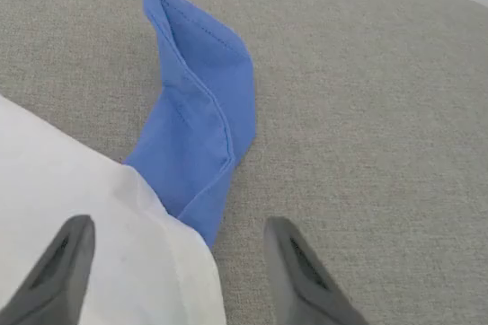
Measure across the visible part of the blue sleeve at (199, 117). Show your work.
True span ≈ 6.0 cm
Edges: (151, 112), (255, 124)
Span in pixels = √((255 - 151)² + (124 - 112)²) = 105 px
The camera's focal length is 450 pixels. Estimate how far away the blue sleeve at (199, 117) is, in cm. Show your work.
Distance = focal length × true span / span in pixels = 450 × 6.0 / 105 = 25.7 cm
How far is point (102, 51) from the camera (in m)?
0.288
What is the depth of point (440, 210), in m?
0.241
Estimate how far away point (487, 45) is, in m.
0.372
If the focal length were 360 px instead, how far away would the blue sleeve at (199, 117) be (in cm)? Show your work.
Distance = focal length × true span / span in pixels = 360 × 6.0 / 105 = 20.6 cm
